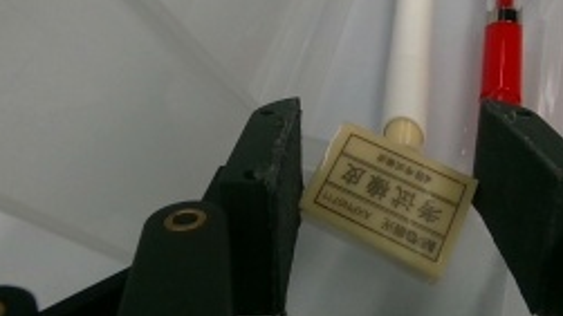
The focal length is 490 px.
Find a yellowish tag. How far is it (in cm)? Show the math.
Position in the image: (389, 202)
Edge pixels: (324, 162), (458, 231)
Apparent span = √((458 - 324)² + (231 - 162)²) = 151 px
Real span ≈ 2.9 cm
Distance = focal length · real span / apparent span = 490 · 2.9 / 151 = 9.4 cm
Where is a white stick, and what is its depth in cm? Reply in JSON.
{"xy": [416, 5], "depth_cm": 15.9}
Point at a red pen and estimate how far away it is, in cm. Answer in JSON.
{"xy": [501, 5], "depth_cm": 15.5}
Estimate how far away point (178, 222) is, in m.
0.07
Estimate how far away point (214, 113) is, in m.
0.15
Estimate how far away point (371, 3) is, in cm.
17.4
